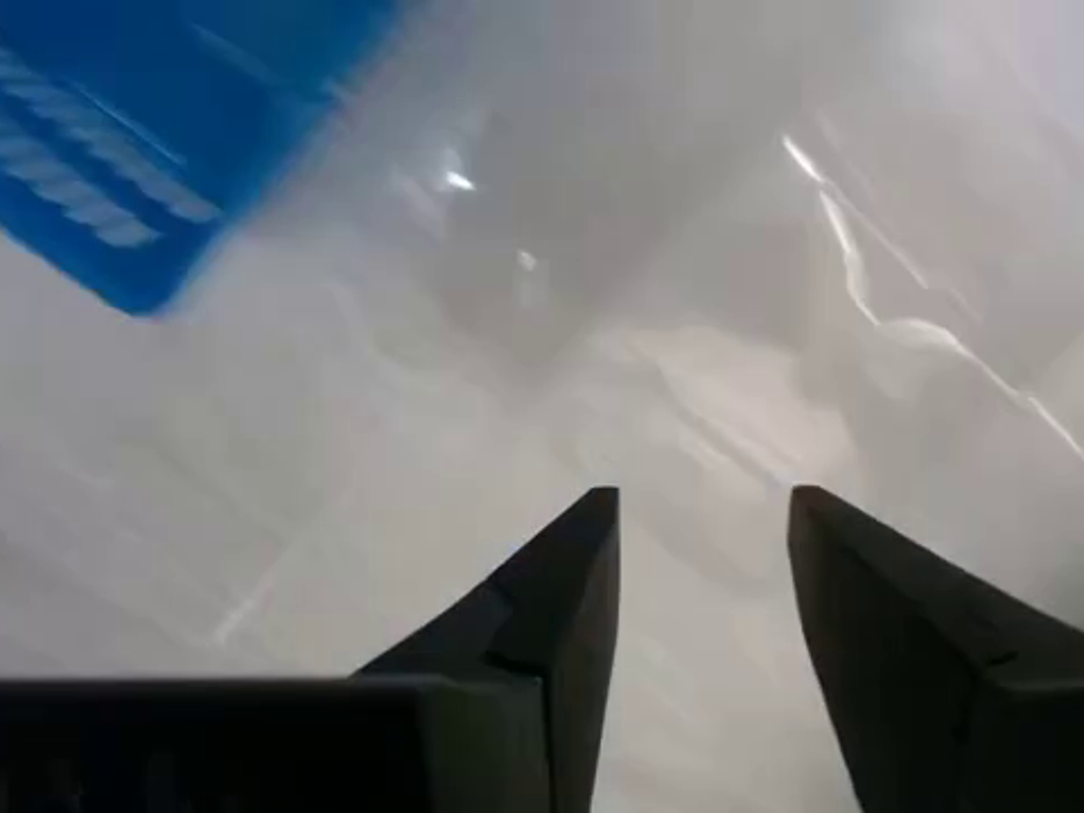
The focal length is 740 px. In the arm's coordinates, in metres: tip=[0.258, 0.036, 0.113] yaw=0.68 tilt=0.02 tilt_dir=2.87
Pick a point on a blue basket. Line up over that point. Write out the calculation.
Blue basket: pixel (127, 109)
Spot straight below the gripper: (692, 328)
Offset right in the image ≈ -0.156 m
Offset up in the image ≈ 0.062 m
Image right, in the arm's axes = (cos(yaw), sin(yaw)) = (cos(0.68), sin(0.68)) = (0.778, 0.629)
Image up, in the arm's axes = (-sin(yaw), cos(yaw)) = (-0.629, 0.778)
Move = offset right × image right + offset up × image up = -0.156 × (0.778, 0.629) + 0.062 × (-0.629, 0.778) = (-0.160, -0.050) m
Goal = tip + move = (0.258, 0.036) + (-0.160, -0.050) = (0.098, -0.014) m
Distance to move = √((-0.160)² + (-0.050)²) = 0.168 m
Lined up to begin with (within 0.02 m)? 0.168 ≥ 0.02, so no
